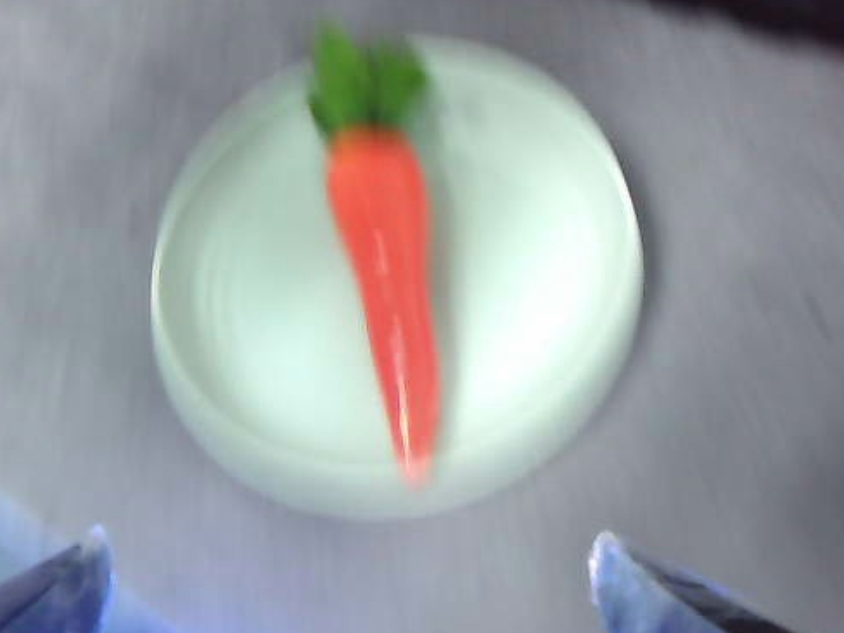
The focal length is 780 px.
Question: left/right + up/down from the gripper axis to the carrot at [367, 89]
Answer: right: 0.5 cm and up: 7.8 cm

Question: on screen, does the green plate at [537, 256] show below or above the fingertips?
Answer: above

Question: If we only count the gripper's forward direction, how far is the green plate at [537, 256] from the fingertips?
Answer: 20.7 cm

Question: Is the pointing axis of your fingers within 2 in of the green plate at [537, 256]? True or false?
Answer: false

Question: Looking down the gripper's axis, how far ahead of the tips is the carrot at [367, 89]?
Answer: 23.0 cm

